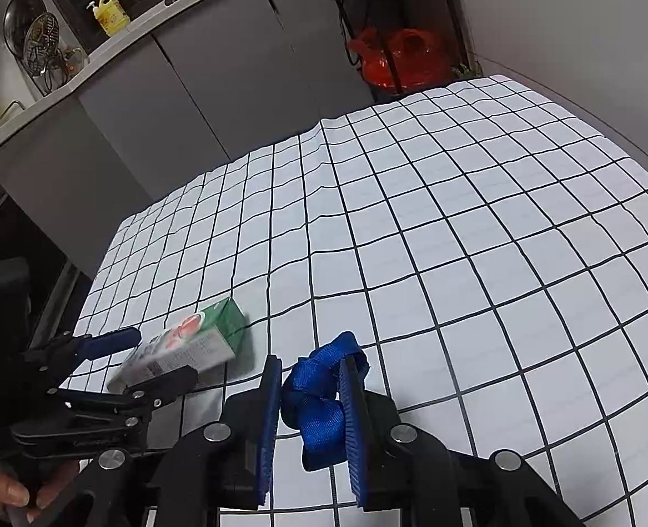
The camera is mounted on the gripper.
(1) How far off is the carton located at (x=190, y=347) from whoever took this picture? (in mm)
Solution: Estimated at 215 mm.
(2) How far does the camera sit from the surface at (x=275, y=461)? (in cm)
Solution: About 17.8 cm.
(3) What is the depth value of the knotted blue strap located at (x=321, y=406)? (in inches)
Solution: 4.3 in.
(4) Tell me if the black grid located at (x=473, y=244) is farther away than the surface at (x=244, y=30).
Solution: No
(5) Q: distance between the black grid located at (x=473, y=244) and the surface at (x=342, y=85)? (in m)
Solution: Looks like 0.928 m.
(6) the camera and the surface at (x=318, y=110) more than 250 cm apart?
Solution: No
